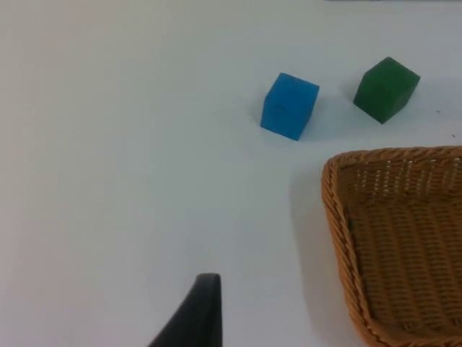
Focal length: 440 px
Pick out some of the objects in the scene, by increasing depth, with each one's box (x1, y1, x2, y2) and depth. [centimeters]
1. brown wicker basket: [322, 147, 462, 346], 46.2 cm
2. blue cube: [261, 73, 319, 140], 49.4 cm
3. green cube: [354, 57, 420, 124], 51.4 cm

